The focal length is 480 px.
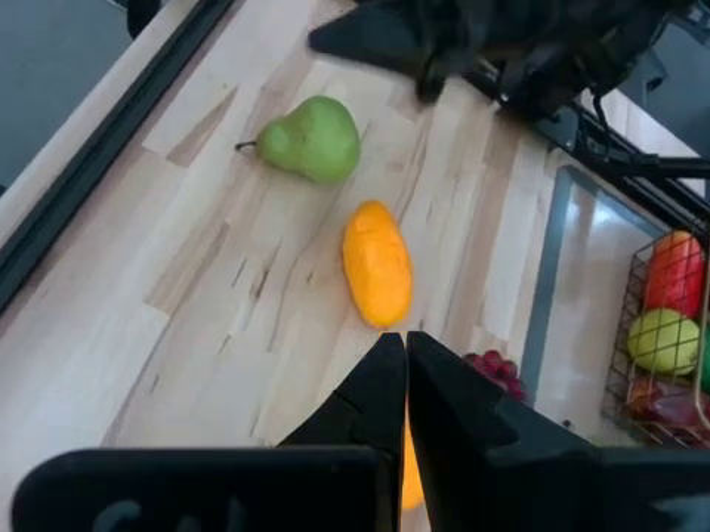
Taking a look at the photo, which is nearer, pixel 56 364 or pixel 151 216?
pixel 56 364

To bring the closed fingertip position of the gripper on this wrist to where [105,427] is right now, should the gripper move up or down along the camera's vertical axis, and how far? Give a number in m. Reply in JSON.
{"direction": "down", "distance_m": 0.090}

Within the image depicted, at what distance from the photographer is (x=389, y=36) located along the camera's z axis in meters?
0.304

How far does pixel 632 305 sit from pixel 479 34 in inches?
17.42

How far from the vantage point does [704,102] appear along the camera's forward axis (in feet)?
8.490

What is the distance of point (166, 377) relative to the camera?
34.9 cm

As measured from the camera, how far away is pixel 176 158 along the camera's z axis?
0.405 metres

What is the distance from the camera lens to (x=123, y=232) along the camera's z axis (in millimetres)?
368

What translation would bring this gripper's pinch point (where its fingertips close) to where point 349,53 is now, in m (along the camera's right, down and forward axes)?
(-0.015, -0.160, 0.207)

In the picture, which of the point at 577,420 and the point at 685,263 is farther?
the point at 685,263

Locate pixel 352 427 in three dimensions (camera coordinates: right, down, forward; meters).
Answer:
(0.000, 0.021, 0.063)

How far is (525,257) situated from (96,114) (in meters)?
0.444

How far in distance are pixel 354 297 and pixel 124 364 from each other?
0.610 feet

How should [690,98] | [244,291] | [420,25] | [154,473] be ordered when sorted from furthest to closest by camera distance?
[690,98]
[244,291]
[420,25]
[154,473]

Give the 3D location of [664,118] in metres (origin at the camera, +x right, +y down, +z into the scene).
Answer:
(1.536, -0.729, 2.347)

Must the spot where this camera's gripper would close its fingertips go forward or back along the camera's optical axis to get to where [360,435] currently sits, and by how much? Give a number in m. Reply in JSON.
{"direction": "back", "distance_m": 0.048}

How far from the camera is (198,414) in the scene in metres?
0.351

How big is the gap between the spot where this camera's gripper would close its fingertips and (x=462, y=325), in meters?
0.381

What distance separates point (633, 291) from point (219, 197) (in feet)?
1.692

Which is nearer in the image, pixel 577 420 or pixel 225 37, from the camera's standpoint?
pixel 225 37

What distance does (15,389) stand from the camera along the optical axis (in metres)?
0.309

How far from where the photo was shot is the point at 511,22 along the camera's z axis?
0.997ft

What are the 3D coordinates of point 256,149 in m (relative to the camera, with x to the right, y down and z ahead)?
(-0.090, -0.106, 0.438)

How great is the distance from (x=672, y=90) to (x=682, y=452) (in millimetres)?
3068

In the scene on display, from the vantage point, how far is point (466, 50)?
31.0 cm

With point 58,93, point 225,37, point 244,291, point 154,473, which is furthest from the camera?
point 58,93

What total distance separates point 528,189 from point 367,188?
0.733 ft
